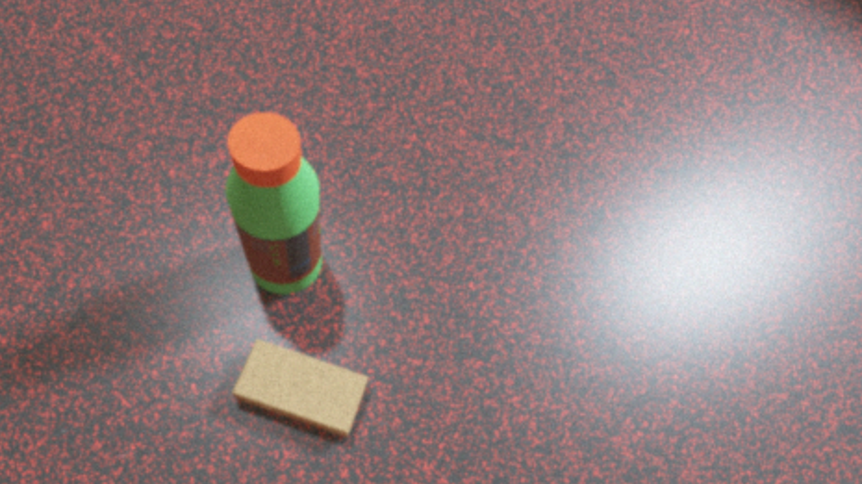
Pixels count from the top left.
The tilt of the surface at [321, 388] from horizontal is 0°.
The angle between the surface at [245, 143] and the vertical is 90°.
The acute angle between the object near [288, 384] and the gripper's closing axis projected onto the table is 18°.
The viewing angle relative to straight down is 30°.
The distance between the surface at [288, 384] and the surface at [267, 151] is 128 mm.
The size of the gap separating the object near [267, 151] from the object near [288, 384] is 34 mm.
